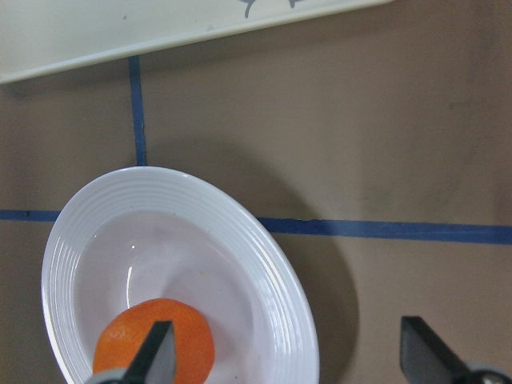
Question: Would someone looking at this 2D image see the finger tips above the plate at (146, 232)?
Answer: No.

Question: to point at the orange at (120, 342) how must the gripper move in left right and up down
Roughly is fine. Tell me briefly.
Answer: 9 centimeters left and 4 centimeters down, then it's aligned.

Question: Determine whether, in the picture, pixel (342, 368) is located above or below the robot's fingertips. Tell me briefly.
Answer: In the picture, pixel (342, 368) is below the robot's fingertips.

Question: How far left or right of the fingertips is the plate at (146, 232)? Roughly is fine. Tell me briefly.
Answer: 9 centimeters left.

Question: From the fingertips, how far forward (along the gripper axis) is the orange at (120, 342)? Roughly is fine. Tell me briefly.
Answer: Roughly 6 centimeters ahead of the tips.

